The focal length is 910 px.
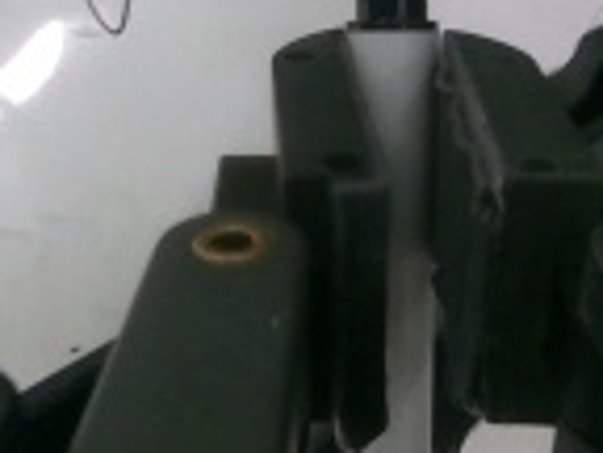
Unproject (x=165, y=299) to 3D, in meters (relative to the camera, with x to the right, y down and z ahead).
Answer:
(-0.011, 0.006, 0.072)

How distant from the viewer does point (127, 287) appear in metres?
0.216

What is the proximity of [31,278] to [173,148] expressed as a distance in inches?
1.94

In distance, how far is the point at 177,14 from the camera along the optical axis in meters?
0.243

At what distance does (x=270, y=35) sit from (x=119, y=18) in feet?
0.143

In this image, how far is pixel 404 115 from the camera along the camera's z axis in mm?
107

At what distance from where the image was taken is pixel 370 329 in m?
0.087

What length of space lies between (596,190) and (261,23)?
185 mm

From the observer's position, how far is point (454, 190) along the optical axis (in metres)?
0.098

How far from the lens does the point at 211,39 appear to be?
0.246 metres

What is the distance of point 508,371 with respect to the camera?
9.0cm

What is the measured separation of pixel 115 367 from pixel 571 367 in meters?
0.045

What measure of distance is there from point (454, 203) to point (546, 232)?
0.016m

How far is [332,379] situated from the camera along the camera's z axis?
3.46 inches

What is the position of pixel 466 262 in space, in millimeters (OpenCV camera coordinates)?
(17, 4, 93)

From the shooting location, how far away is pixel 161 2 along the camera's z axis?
24.1 centimetres

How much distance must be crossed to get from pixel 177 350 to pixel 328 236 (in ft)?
0.074

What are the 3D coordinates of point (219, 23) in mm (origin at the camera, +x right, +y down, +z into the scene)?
(-22, -56, 248)
